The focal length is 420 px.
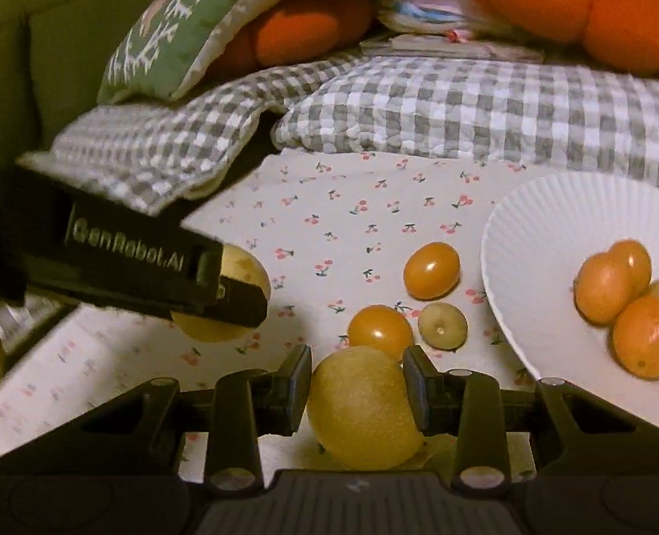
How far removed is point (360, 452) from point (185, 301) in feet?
0.239

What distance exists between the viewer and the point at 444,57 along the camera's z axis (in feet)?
1.525

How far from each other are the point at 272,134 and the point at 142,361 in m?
0.314

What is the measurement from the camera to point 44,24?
2.042 ft

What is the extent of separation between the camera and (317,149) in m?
0.449

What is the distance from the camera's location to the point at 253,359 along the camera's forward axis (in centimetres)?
24.9

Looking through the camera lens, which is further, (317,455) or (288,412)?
(317,455)

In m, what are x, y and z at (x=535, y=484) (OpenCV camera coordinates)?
(0.030, 0.032, 0.051)

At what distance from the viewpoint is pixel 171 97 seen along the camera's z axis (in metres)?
0.480

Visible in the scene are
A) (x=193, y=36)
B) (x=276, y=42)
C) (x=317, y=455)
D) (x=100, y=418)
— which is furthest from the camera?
(x=276, y=42)

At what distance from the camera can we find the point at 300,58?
1.904 ft

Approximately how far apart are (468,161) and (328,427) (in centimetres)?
30.8

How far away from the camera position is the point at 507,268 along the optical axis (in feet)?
0.644

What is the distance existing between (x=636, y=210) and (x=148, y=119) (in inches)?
22.74

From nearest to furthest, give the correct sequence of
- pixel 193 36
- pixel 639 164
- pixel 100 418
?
pixel 100 418 < pixel 639 164 < pixel 193 36

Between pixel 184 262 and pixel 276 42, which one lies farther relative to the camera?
pixel 276 42

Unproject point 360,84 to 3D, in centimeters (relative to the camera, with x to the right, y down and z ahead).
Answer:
(3.1, -19.7, 42.7)

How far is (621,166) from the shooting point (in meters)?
0.303

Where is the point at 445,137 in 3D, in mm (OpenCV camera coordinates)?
(111, -126, 384)

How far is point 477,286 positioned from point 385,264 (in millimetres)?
67

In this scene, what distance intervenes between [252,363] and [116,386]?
99 mm

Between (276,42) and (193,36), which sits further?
(276,42)

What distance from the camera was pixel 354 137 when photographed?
0.430 meters
